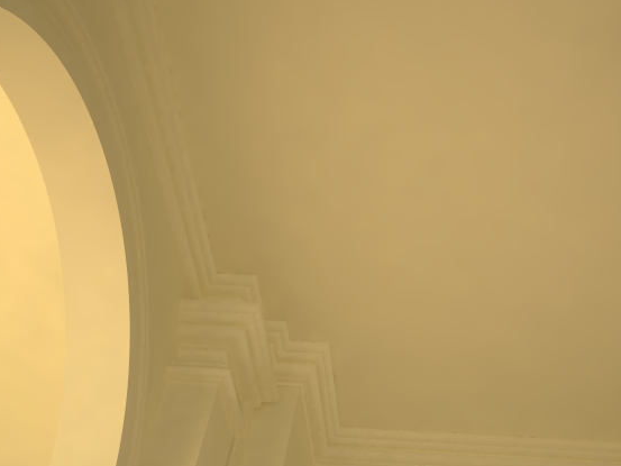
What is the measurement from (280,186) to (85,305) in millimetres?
1553

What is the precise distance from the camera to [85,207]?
5.46 meters

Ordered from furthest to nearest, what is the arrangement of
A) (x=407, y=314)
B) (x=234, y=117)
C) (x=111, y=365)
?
(x=407, y=314)
(x=234, y=117)
(x=111, y=365)

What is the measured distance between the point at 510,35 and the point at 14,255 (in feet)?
12.9

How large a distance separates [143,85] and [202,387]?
1.86 metres

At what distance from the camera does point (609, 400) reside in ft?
23.9

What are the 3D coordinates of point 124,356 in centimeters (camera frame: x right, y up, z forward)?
(-105, -69, 556)

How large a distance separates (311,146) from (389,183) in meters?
0.53

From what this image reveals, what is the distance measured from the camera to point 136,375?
5.70 metres

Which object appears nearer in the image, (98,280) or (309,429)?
(98,280)

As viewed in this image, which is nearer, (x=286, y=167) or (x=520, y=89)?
(x=520, y=89)

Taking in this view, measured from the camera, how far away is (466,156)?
20.1 ft

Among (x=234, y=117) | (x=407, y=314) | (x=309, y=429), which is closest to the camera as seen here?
(x=234, y=117)

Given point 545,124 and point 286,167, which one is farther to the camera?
point 286,167

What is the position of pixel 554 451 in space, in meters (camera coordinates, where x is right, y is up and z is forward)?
(1.95, -1.72, 7.63)

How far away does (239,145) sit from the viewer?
6.36 metres

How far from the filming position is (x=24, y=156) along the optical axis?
683 cm

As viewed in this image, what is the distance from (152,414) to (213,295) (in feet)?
3.90

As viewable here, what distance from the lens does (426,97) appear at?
5.93 meters

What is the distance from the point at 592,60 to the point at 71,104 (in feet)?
9.08

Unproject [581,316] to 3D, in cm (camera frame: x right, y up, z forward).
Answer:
(188, -56, 679)

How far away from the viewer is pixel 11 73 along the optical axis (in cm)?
492

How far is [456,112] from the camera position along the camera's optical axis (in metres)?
5.96
